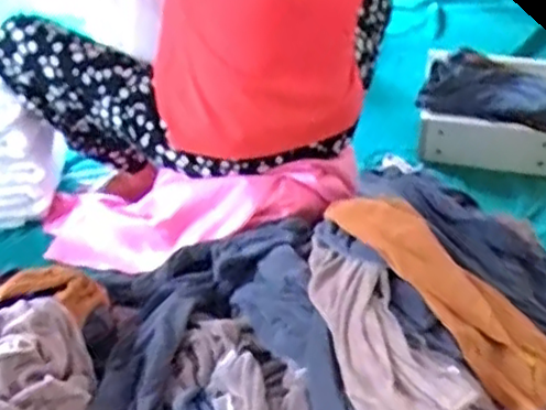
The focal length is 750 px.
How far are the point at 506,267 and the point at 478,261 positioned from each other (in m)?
0.051

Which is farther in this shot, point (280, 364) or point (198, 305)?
point (198, 305)

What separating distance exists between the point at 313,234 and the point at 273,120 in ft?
0.651

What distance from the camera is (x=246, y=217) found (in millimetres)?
1228

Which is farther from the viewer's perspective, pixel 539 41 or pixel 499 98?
pixel 539 41

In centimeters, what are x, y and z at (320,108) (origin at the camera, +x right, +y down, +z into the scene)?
(8.1, -16.3, 126.2)

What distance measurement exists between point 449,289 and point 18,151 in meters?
0.801

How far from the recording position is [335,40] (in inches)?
48.43

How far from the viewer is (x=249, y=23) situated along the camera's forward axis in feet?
3.723

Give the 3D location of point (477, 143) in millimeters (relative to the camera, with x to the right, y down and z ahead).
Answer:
(477, -143, 1746)

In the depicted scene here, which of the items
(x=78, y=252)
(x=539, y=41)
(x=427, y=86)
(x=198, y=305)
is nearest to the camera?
(x=198, y=305)

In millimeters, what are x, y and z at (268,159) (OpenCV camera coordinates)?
(-8, -77, 1256)

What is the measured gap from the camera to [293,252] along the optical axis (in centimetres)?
110.1

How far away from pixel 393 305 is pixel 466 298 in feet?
0.313

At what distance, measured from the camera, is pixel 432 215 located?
42.13 inches

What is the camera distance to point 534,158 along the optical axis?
1.696 m

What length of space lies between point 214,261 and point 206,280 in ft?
0.103

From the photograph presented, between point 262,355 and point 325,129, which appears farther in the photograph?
point 325,129

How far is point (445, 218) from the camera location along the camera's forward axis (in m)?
1.081

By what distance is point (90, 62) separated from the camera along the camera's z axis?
1280mm

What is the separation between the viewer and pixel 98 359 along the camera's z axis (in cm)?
104.3

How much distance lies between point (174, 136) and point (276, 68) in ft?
0.678

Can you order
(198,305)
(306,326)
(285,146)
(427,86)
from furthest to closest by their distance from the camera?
(427,86) > (285,146) > (198,305) > (306,326)
